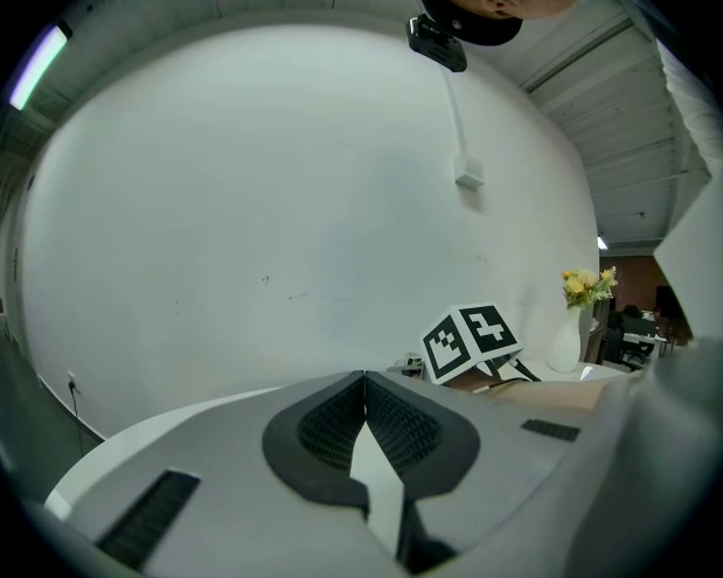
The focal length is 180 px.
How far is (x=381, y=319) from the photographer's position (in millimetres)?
407

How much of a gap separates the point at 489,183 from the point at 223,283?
2.718 ft

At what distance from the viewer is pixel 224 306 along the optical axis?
13.32 inches

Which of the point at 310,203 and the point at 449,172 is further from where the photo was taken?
the point at 449,172

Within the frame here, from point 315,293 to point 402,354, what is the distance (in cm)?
25.9

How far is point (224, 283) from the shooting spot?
336mm

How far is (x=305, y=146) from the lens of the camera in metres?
0.350

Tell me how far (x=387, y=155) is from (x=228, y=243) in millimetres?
442

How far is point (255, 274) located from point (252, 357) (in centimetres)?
18.9

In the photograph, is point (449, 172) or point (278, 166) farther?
point (449, 172)

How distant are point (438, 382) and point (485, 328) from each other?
0.233 ft

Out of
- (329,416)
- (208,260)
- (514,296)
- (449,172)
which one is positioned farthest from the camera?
(514,296)

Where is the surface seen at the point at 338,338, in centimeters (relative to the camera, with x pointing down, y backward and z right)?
(11.1, -39.0, -5.3)

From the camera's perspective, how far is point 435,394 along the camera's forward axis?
0.240 feet

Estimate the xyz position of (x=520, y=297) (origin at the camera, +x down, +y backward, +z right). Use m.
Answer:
(0.033, -0.514, 0.580)

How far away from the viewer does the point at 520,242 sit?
503 mm

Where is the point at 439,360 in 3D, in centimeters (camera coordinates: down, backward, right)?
(7.4, -16.5, 8.0)

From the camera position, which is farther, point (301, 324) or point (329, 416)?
point (301, 324)

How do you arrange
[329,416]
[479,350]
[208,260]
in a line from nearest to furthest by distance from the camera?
[329,416], [479,350], [208,260]

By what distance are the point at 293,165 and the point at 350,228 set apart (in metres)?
0.209

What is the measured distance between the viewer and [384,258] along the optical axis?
0.402 metres

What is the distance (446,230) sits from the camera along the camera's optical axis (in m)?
0.431

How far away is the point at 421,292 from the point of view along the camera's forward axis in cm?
42.4
